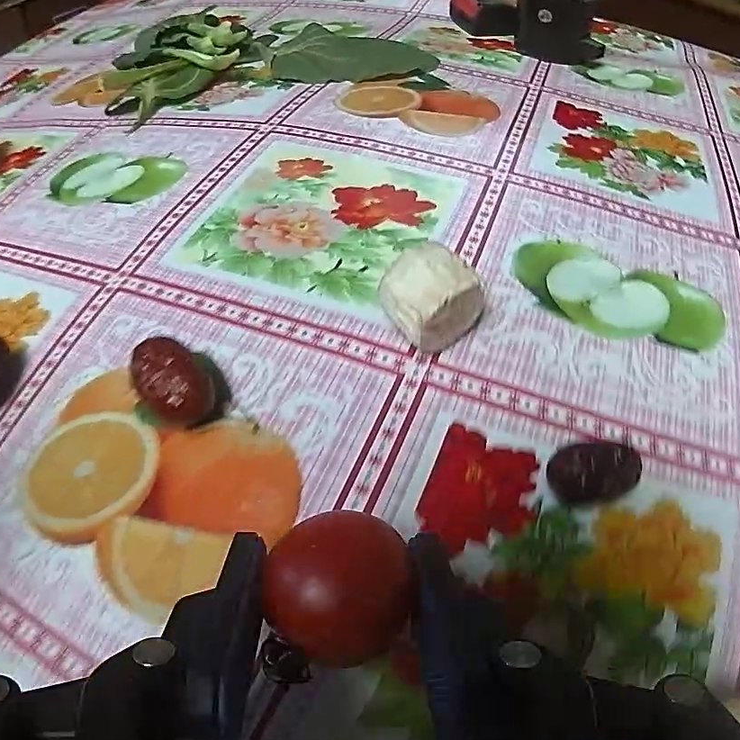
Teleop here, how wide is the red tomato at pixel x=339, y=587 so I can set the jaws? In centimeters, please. Approximately 3.0 centimeters.
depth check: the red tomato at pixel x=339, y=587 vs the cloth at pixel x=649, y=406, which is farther The cloth.
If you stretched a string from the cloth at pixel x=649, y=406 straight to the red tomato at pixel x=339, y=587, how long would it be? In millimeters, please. Approximately 119 millimeters.
